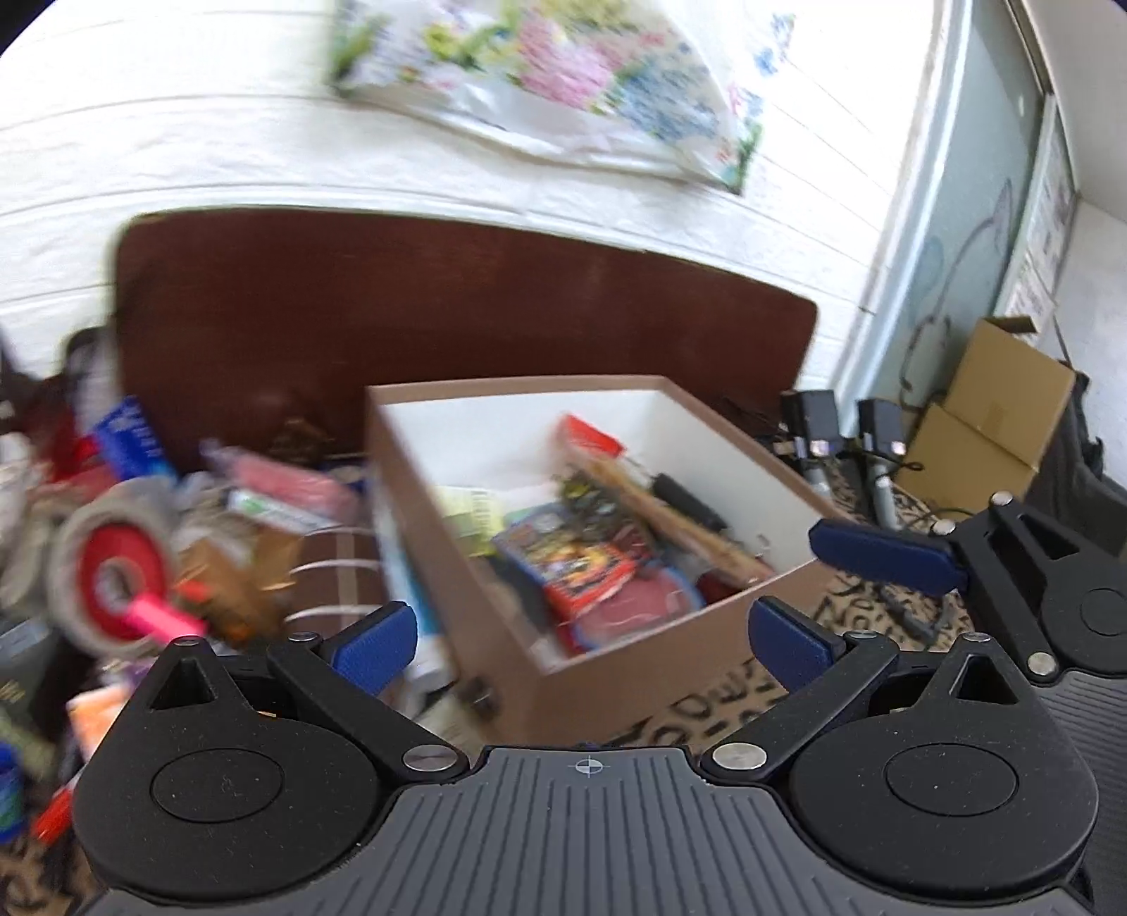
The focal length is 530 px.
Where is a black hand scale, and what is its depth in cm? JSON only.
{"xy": [685, 497], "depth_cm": 47.6}
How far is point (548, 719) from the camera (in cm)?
22.6
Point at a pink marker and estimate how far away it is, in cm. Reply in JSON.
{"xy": [158, 614], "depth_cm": 19.8}
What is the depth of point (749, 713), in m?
0.34
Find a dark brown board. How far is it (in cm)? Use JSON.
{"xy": [423, 301], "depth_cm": 41.9}
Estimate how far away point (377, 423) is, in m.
0.34
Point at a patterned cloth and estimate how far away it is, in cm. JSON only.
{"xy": [711, 713], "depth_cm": 33.4}
